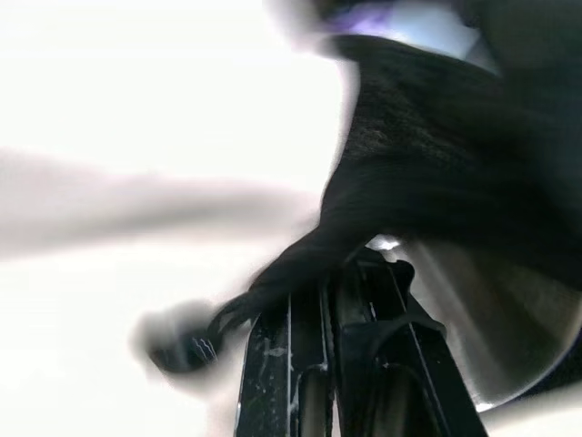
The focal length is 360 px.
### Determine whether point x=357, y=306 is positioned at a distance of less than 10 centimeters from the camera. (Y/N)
Y.

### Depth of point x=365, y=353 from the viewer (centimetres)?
6.1 centimeters.

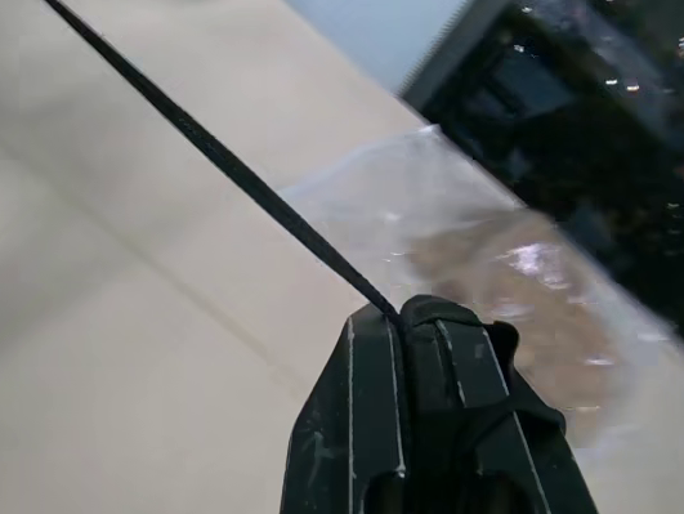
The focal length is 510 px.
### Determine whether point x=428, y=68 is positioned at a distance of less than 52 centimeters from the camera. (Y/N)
N.

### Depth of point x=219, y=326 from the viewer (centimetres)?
31.9 centimeters.

